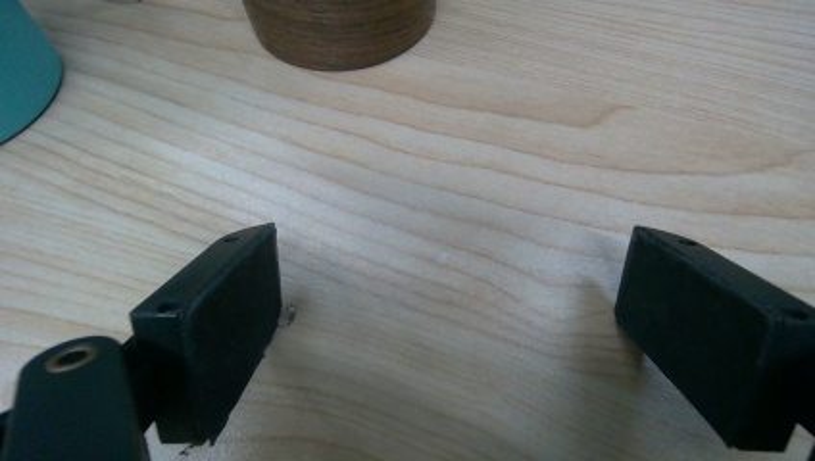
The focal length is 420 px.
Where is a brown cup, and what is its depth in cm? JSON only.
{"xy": [323, 33], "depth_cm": 12.6}
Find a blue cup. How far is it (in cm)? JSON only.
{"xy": [29, 58], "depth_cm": 12.5}
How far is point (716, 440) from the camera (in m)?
0.088
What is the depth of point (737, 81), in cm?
13.5
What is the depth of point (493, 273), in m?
0.106
